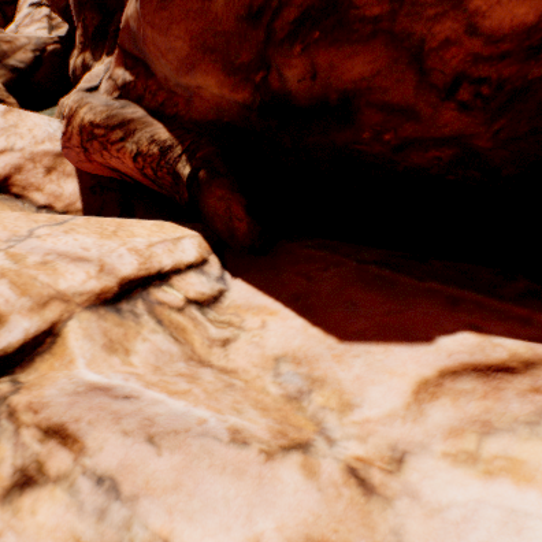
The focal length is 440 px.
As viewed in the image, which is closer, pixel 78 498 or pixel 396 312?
pixel 78 498

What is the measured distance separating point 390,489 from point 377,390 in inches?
41.5

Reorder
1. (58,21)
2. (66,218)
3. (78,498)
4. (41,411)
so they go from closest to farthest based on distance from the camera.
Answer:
(78,498), (41,411), (66,218), (58,21)

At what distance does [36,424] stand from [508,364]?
5152 mm

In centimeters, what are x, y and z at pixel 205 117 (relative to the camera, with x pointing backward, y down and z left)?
(-865, -318, 135)

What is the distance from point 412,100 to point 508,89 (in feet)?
3.75

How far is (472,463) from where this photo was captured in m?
4.31

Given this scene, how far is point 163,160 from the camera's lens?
868cm

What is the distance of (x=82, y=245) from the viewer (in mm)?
7703

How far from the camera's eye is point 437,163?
698 centimetres

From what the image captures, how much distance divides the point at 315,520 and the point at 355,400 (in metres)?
1.37

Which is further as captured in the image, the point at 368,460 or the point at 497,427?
the point at 368,460

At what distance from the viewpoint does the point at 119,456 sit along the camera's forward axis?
4.81 metres

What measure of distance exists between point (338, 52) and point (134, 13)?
5.01m

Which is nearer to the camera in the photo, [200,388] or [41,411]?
[41,411]

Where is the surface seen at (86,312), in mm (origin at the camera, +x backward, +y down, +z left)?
(-6501, 613, 2797)

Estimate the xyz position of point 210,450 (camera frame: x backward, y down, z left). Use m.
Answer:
(-4.76, 1.86, 0.66)

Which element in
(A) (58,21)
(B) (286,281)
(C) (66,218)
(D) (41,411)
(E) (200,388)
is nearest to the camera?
(D) (41,411)

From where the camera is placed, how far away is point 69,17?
18.2 m

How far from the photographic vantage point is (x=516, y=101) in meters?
5.92

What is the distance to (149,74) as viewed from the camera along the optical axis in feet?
30.1

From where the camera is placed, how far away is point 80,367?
19.9 feet

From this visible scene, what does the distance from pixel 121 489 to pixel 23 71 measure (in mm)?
20740
